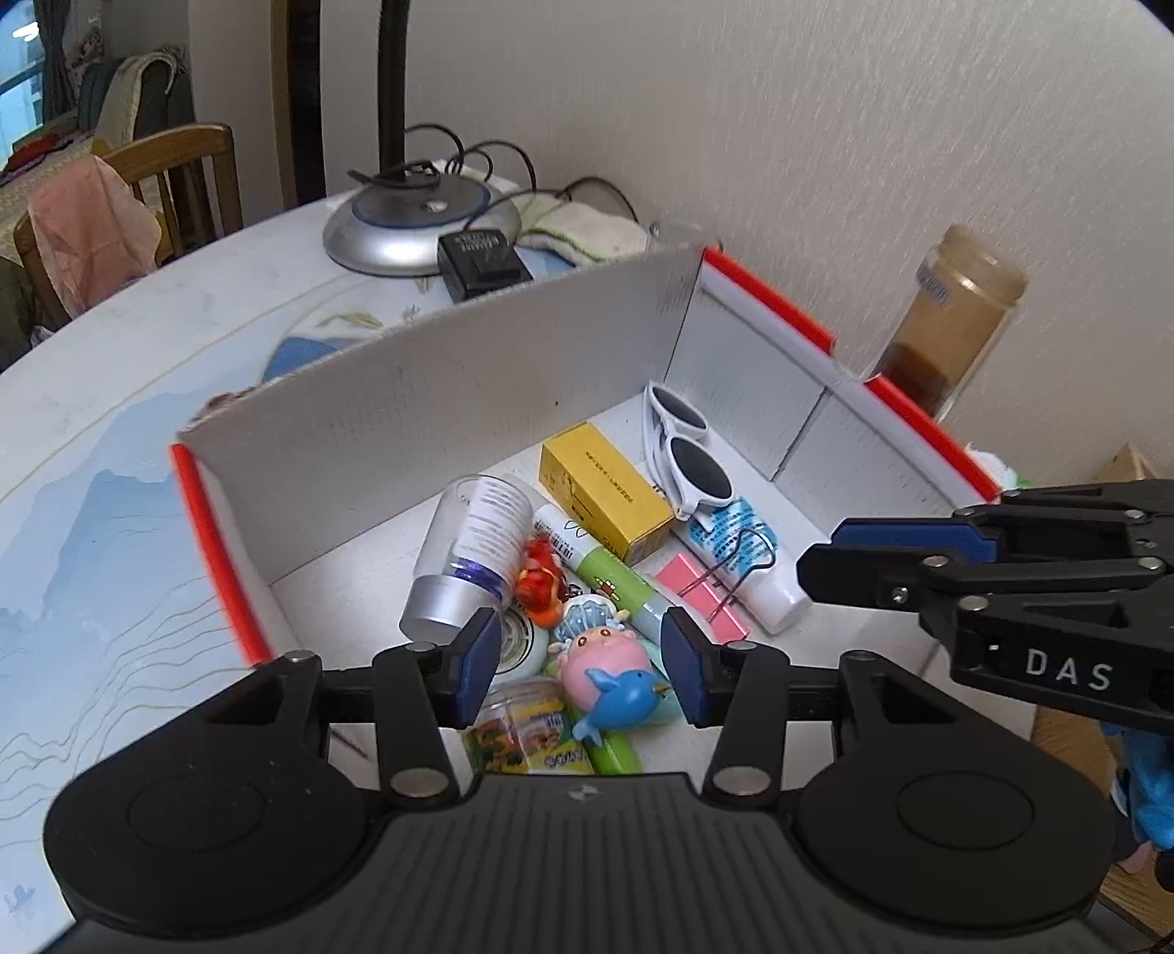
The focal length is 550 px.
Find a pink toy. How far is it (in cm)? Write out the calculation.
Pixel: (613, 650)
Edge pixels: (563, 687), (636, 638)
Apparent span = √((636 − 563)² + (687 − 638)²) = 88 px
Real span ≈ 3.3 cm
Depth = focal length × real span / apparent span = 550 × 3.3 / 88 = 20.6 cm
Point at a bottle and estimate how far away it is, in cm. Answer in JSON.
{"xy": [968, 279], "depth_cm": 22.0}
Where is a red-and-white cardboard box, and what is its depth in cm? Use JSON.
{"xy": [312, 481], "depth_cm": 21.3}
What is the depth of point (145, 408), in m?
0.289
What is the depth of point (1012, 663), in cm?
8.2
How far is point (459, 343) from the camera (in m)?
0.224
